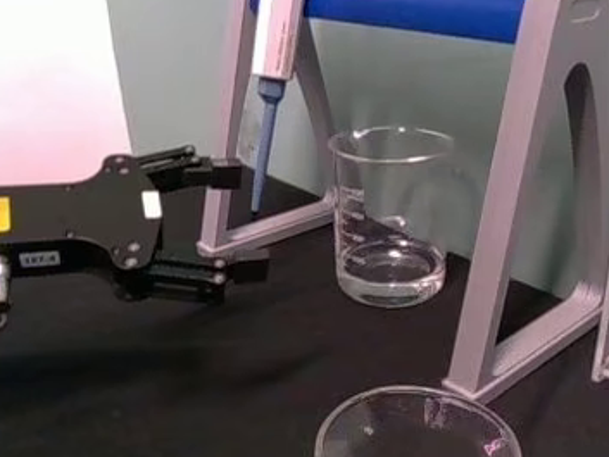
Which is farther away in this picture, the surface at 43,119 or the pipette located at 275,12? Answer: the surface at 43,119
What is the distance between the surface at 131,92 and the pipette located at 275,12, measured point to point? Answer: 63.7 cm
From this vantage point, how far off is the surface at 326,50? Answer: 66.4 cm
